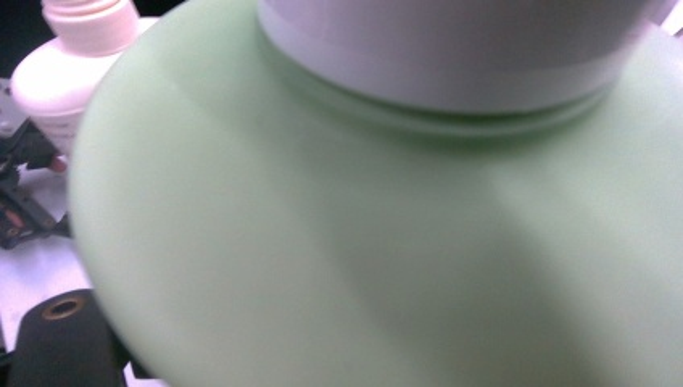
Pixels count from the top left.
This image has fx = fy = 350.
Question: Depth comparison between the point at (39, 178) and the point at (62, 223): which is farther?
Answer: the point at (39, 178)

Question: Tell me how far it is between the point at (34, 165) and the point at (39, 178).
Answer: 0.047 m

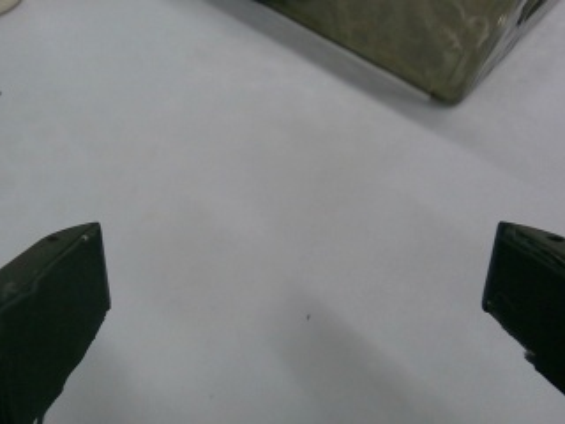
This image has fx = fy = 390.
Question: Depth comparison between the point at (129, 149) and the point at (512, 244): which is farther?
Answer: the point at (129, 149)

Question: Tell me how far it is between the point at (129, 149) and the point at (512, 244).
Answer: 0.172 m

